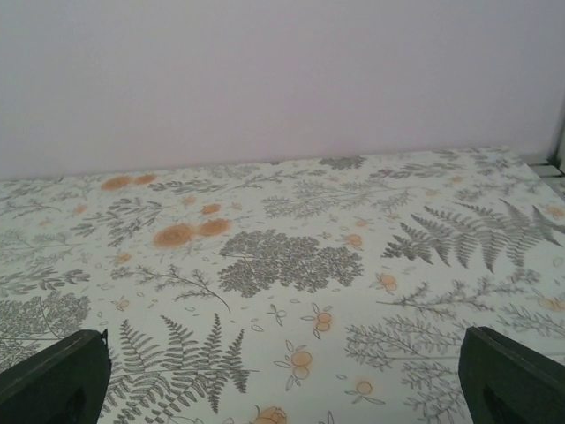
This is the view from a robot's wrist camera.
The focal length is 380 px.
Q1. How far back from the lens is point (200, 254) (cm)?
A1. Point (200, 254) sits about 34.7 centimeters away.

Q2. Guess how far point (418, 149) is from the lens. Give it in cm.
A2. It's roughly 48.0 centimeters from the lens.

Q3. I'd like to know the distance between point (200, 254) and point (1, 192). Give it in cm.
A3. Roughly 37.7 centimeters.

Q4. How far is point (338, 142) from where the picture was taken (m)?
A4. Approximately 0.485 meters.

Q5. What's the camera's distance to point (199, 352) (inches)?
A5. The depth is 10.0 inches.

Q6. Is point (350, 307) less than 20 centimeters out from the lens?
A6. no

